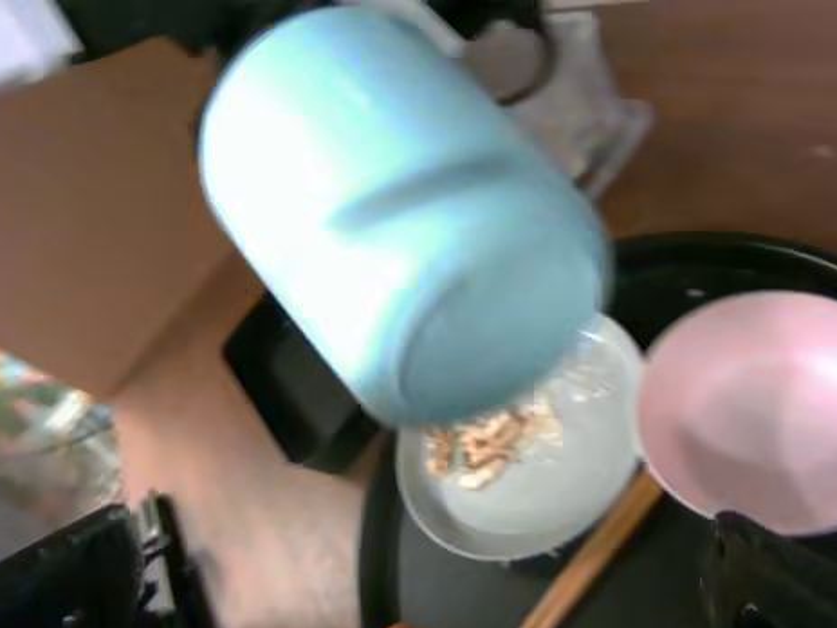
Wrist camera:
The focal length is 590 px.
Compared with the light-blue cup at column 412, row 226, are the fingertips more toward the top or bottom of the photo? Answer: bottom
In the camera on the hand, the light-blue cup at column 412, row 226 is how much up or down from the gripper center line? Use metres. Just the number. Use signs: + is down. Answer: -0.042
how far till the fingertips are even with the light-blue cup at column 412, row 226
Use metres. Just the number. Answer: 0.035
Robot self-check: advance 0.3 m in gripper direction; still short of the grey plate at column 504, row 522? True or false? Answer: false
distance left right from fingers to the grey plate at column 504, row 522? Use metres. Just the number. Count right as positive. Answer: +0.056
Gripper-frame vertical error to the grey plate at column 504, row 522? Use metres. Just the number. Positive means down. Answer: +0.200
